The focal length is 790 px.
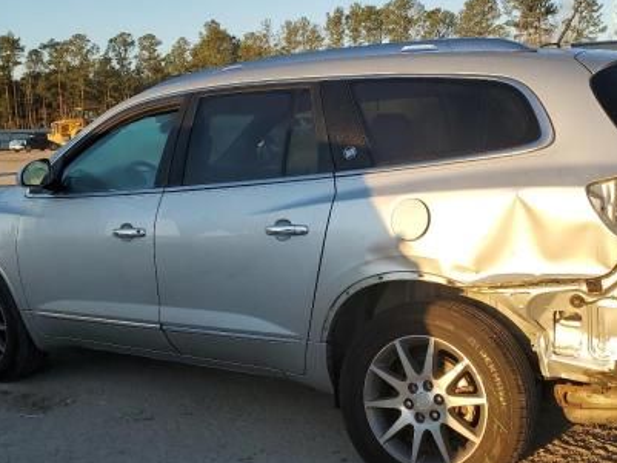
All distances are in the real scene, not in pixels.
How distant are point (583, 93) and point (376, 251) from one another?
1059 millimetres

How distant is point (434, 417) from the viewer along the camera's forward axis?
3.28m

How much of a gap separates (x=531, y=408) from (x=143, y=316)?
2130 mm

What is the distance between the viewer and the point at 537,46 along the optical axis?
145 inches

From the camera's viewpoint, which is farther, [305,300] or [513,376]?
[305,300]

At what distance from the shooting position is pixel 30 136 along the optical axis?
249 ft

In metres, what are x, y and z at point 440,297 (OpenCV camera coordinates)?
(0.55, 0.28, 3.28)

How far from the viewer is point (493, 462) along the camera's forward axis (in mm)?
3127

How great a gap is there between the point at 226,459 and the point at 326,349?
0.77 metres

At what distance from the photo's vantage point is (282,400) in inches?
180

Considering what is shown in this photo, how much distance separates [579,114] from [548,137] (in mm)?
151

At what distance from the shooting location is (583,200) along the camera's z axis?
9.61ft

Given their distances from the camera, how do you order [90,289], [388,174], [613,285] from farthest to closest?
[90,289], [388,174], [613,285]

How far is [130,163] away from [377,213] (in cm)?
173

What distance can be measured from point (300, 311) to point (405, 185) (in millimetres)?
772

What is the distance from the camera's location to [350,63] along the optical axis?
3.74 meters

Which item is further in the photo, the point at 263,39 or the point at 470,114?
the point at 263,39

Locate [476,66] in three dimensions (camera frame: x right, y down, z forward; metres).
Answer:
(0.72, -0.70, 3.38)

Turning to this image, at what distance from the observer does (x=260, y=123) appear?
397 cm

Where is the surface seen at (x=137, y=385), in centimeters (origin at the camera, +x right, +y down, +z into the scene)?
(-107, 97, 500)

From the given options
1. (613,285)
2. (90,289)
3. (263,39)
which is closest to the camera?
(613,285)

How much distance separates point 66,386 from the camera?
5.04m

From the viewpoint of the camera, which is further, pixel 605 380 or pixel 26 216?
pixel 26 216
